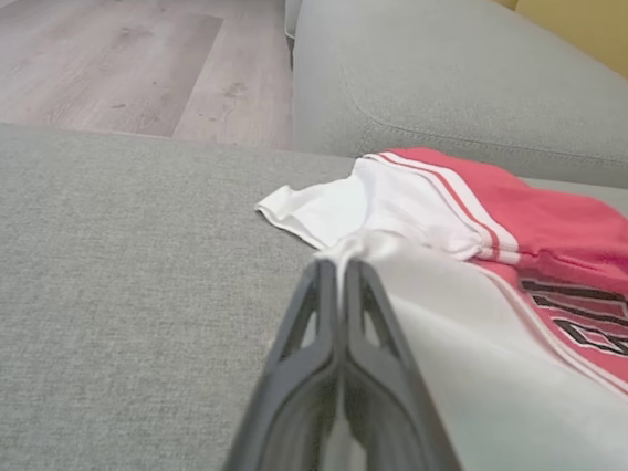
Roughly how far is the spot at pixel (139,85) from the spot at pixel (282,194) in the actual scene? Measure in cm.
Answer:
129.3 centimeters.
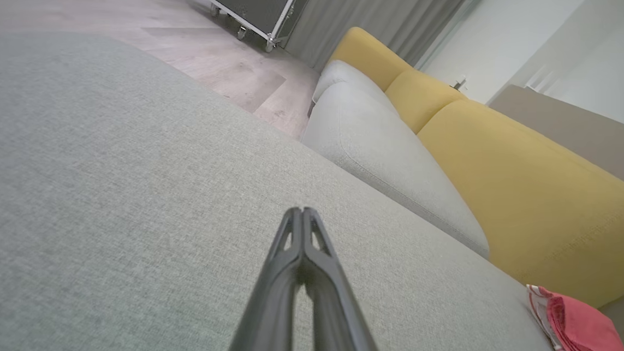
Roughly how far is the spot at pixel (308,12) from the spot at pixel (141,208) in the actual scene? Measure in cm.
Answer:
367.2 centimeters.
